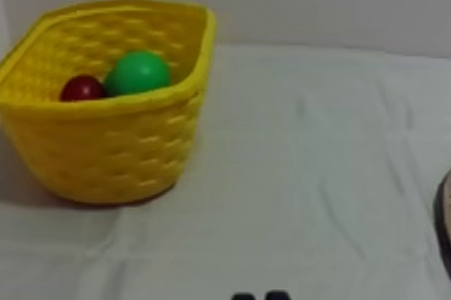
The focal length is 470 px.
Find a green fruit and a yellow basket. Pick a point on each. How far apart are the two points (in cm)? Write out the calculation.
Green fruit: at (140, 73), depth ~ 44.0 cm
Yellow basket: at (102, 147), depth ~ 31.9 cm
Difference across the image ~ 8.2 cm
Depth difference = 44.0 - 31.9 = 12.1 cm
Total distance = sqrt(difference across the image**2 + depth difference**2) = sqrt(8.2**2 + 12.1**2) = 14.6 cm
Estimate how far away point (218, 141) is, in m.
0.454
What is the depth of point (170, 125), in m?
0.331
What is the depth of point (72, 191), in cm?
35.2
